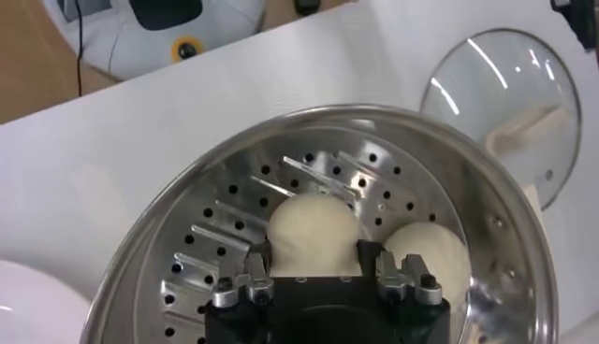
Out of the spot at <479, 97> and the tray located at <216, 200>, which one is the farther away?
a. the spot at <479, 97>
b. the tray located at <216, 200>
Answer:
a
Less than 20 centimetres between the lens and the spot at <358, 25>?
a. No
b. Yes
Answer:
a
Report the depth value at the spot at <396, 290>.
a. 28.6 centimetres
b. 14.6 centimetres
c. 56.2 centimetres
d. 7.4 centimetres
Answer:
b
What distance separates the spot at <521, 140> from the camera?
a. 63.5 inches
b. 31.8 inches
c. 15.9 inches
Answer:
c
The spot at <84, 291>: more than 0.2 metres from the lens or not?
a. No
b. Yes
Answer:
b
